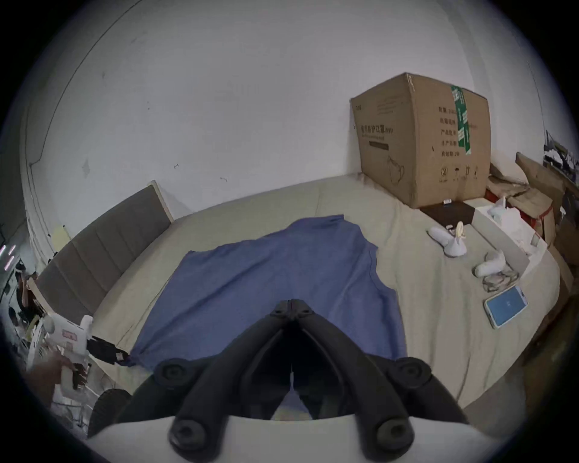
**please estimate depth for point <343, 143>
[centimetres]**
The z-distance from the camera to point <343, 143> is 95.6 centimetres.

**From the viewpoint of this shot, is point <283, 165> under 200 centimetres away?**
yes

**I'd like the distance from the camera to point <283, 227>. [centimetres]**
Point <283, 227> has a depth from the camera of 63.2 centimetres.

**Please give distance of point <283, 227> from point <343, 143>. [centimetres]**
The segment joining point <283, 227> and point <343, 143> has a length of 73.2 centimetres.

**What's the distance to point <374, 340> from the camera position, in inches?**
The estimated depth of point <374, 340> from the camera is 8.9 inches.

